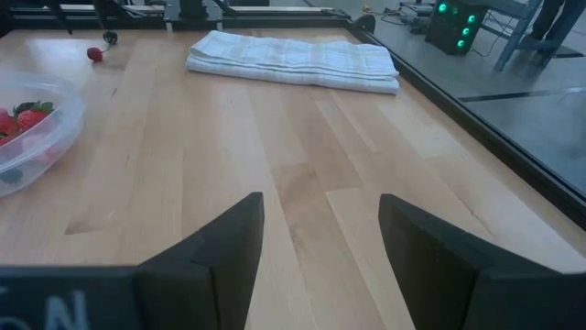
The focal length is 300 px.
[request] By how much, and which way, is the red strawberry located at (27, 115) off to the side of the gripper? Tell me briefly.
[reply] Should be 28.0 cm to the left.
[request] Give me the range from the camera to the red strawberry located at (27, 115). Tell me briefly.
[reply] Depth: 30.0 cm.
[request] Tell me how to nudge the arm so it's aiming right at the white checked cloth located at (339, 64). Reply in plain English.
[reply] 7.1 cm to the right and 3.5 cm up to line up with the white checked cloth located at (339, 64).
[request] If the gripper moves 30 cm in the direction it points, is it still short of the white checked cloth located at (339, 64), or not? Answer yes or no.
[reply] Yes.
